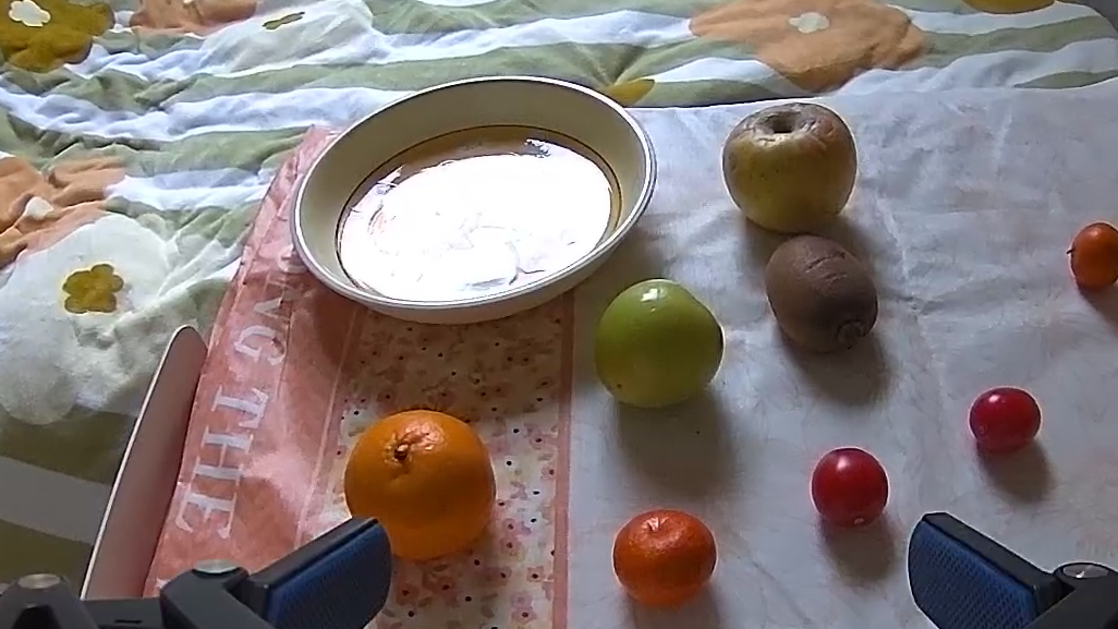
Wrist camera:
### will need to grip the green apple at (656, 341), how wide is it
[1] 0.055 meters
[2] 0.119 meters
1

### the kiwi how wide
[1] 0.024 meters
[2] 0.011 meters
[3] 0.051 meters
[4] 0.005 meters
3

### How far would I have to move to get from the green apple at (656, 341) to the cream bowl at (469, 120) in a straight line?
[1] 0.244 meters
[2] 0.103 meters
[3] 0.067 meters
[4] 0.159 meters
1

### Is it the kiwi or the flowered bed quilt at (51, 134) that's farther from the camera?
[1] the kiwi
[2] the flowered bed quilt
2

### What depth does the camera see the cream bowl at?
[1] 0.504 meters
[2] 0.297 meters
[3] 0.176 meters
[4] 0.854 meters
1

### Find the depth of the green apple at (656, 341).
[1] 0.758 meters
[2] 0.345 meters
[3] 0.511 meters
2

